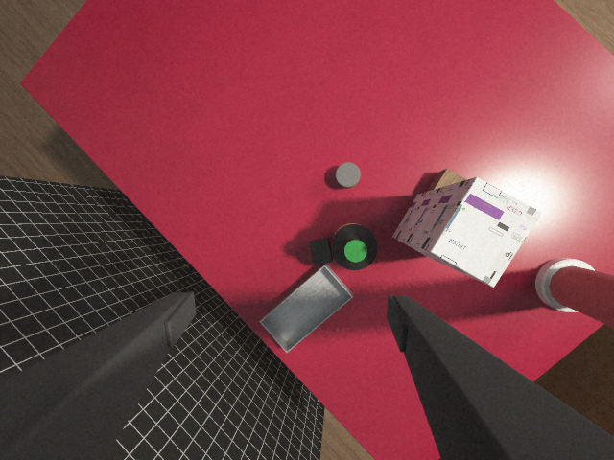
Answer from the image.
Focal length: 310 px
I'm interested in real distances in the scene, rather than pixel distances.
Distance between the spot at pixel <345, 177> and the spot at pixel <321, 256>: 5.6 inches
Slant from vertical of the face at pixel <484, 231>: 90 degrees
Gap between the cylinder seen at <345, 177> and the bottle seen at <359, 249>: 2.5 inches
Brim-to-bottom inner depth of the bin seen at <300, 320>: 1.1 inches
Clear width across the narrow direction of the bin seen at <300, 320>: 2.8 inches
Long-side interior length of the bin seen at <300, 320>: 6.1 inches
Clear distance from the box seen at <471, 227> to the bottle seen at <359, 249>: 1.5 inches
